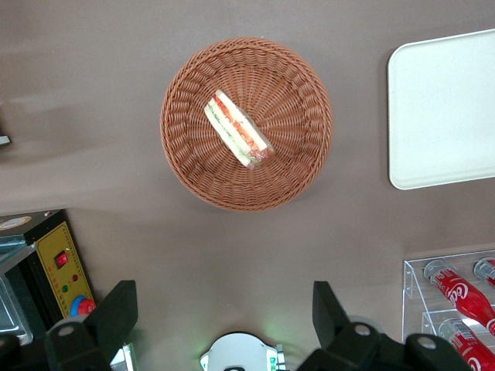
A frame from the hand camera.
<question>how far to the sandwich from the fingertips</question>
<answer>33.6cm from the fingertips.</answer>
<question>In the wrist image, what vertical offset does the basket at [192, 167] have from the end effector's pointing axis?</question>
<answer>Should be 2.7cm up.</answer>
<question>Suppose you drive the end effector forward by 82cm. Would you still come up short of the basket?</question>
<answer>nope</answer>
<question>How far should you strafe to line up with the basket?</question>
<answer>Just about 9.1cm left.</answer>
